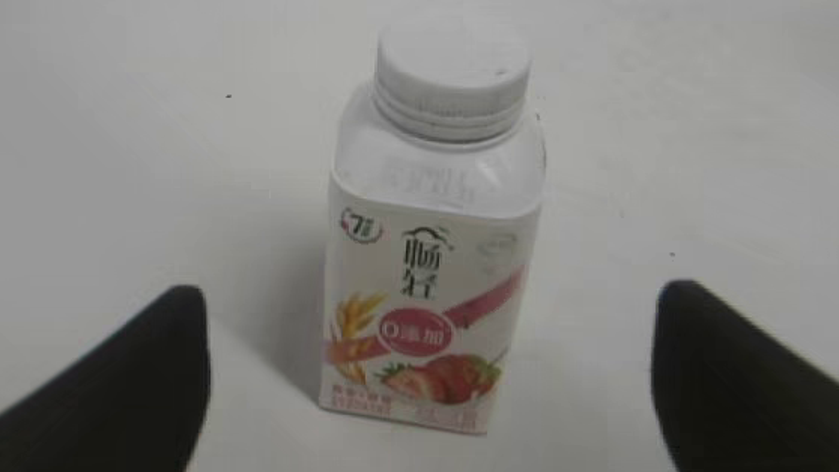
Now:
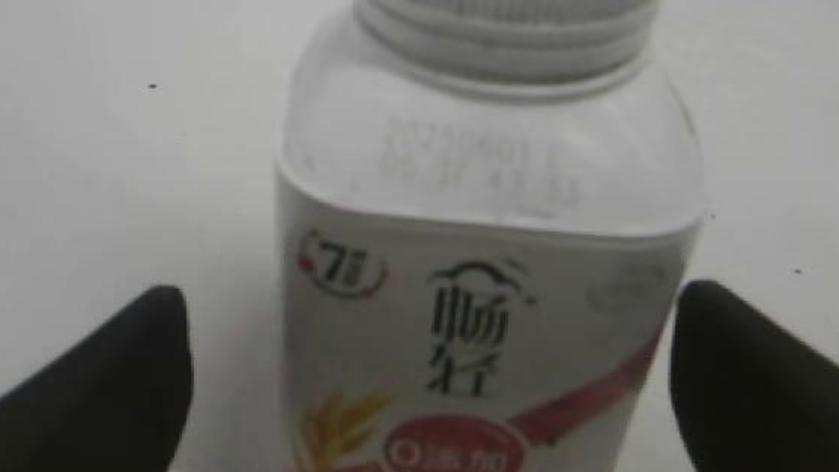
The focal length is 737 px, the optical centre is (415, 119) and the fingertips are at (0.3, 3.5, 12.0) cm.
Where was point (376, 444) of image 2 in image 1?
[375, 324]
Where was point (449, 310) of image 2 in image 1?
[412, 251]
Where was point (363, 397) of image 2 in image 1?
[369, 296]
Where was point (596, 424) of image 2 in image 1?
[489, 318]
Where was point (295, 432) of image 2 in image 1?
[332, 317]
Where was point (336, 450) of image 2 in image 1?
[354, 327]
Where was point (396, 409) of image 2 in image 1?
[385, 304]
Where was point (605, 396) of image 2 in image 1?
[493, 301]
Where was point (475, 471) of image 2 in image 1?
[427, 342]
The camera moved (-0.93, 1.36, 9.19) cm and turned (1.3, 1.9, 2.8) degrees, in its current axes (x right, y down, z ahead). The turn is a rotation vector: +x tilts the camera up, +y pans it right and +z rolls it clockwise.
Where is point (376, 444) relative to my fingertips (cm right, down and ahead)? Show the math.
Match in image 1: (375, 324)
Lens distortion: small
Corrected for the turn = (375, 324) rotated by (-1.3, -1.9, -2.8) degrees = (361, 345)
Disparity in y = 345 - 444 = -99 px
Pixels from centre = 345 - 119 = 226 px
Depth = (focal length * move down - pixels from centre * move ahead) / disparity = (737 * 1.36 - 226 * 9.19) / (-99) = (1002.32 - 2076.94) / (-99) = -1074.62 / (-99) = 10.9 cm
Right of the camera = (x - centre x) * depth / focal length = (376 - 415) * 10.9 / 737 = -0.6 cm
Down from the camera = (y - centre y) * depth / focal length = (444 - 119) * 10.9 / 737 = 4.8 cm
Offset = (right, down, depth) - fingertips = (-0.6, 4.8, 10.9) - (0.3, 3.5, 12.0) = (-0.9, 1.3, -1.1) cm
Between the fingers? yes
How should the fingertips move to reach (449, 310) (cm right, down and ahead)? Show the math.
Match in image 1: (412, 251)
Lens distortion: small
Corrected for the turn = (412, 251) rotated by (-1.3, -1.9, -2.8) degrees = (394, 269)
Disparity in x = 394 - 449 = -55 px
Pixels from centre = 394 - 415 = -21 px
Depth = (focal length * move right - pixels from centre * move ahead) / disparity = (737 * (-0.93) - (-21) * 9.19) / (-55) = (-685.41 - (-192.99)) / (-55) = -492.42 / (-55) = 9.0 cm
Right of the camera = (x - centre x) * depth / focal length = (449 - 415) * 9.0 / 737 = 0.4 cm
Down from the camera = (y - centre y) * depth / focal length = (310 - 119) * 9.0 / 737 = 2.3 cm
Offset = (right, down, depth) - fingertips = (0.4, 2.3, 9.0) - (0.3, 3.5, 12.0) = (0.1, -1.2, -3.0) cm
Between the fingers? no
